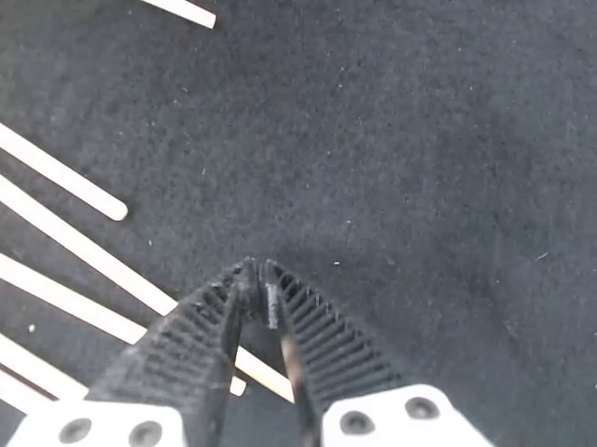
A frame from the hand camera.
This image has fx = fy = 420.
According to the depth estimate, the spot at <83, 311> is 6 inches from the camera.
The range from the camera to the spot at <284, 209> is 6 inches.
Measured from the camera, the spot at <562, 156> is 7 inches away.
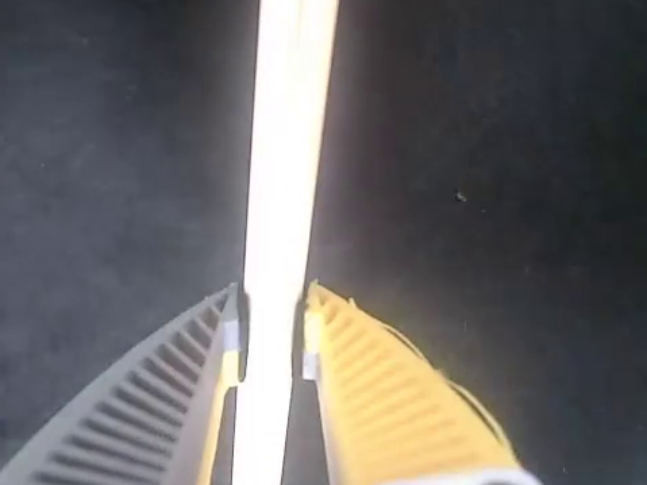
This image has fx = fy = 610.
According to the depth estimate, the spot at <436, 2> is 6 inches from the camera.
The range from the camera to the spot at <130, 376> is 4 inches.
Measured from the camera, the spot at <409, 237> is 7 inches away.
